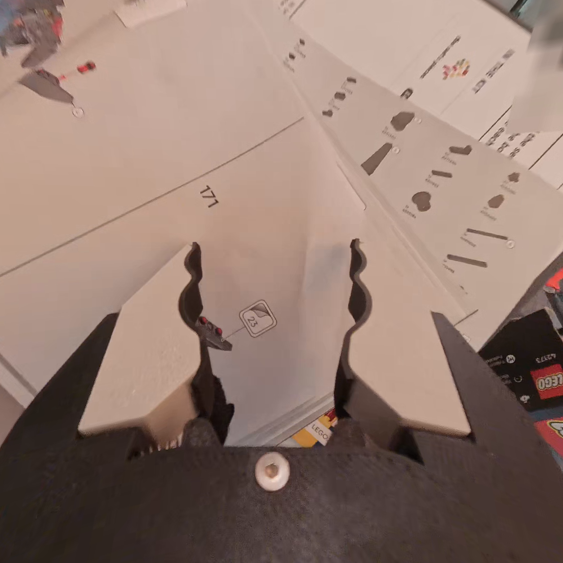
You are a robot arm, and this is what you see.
viewer distance to point (379,94) - 165 mm
point (163,150) depth (from camera) - 142 mm
3D dist point (379,94) to point (255,57) - 73 mm
point (460,51) camera distance - 160 mm
